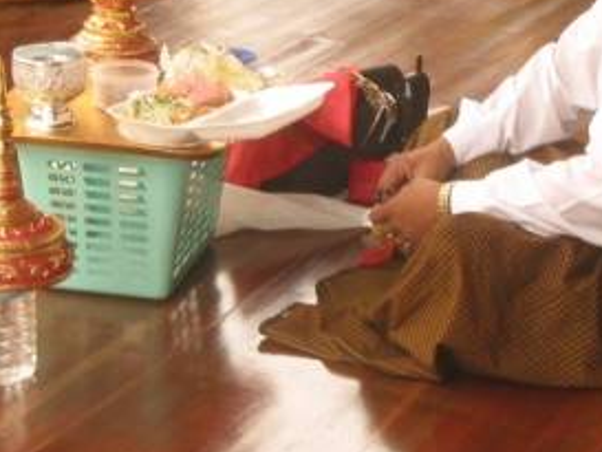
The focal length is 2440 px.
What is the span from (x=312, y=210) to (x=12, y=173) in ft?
2.91

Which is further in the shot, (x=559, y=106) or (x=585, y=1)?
(x=585, y=1)

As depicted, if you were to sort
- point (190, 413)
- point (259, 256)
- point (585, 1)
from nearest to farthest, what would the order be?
point (190, 413)
point (259, 256)
point (585, 1)

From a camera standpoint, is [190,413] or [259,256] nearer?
[190,413]

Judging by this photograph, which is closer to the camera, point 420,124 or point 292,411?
point 292,411

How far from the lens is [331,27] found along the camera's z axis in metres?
5.32

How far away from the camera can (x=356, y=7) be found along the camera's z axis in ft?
18.1

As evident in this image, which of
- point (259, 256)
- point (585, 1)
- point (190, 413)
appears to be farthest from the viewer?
point (585, 1)

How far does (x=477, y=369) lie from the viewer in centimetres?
354

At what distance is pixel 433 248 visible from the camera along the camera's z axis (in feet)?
11.4

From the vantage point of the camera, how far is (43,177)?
3.74 metres

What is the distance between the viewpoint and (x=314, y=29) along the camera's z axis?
5.30 metres

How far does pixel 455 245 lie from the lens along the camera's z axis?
11.3 feet

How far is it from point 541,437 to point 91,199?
2.66ft

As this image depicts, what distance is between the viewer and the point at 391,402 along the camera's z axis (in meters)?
3.47

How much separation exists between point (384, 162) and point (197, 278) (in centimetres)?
47

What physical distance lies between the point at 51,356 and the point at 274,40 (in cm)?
175

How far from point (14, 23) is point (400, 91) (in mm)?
1333

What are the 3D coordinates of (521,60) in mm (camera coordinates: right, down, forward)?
(472, -354, 5217)

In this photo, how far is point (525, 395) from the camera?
11.5ft

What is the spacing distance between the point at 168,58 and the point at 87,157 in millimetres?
289

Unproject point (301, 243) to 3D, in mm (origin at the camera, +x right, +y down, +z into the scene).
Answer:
(0, 29, 4098)

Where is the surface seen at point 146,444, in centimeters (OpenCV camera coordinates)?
(-21, 29, 332)
